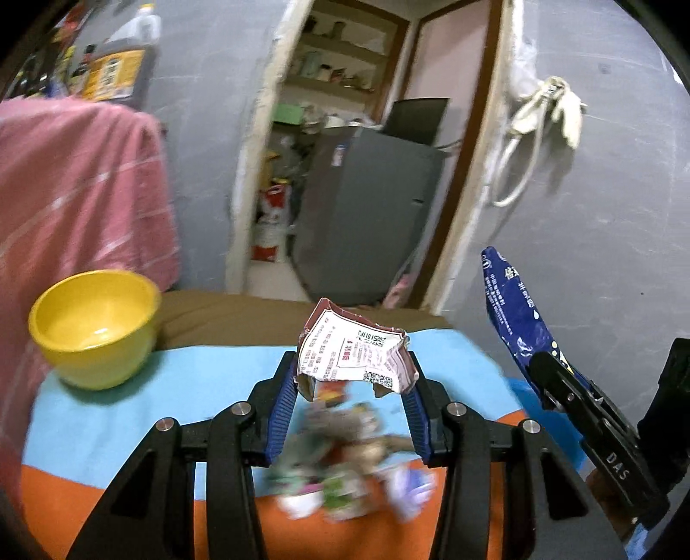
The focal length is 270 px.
**Question:** camera-to-point 425,82 minus camera-to-point 356,466? Report lengths in millimeters.
**Answer:** ~1044 mm

**Question:** Give me the range from the camera to point 430,179. Report lengths in millimeters.
**Answer:** ~1117 mm

**Question:** camera to point 274,80 distance pls
Report lengths in millimeters.
**Answer:** ~453 mm

**Question:** How far from the camera would you say point 164,213 is? Report lengths in millimeters.
**Answer:** ~423 mm

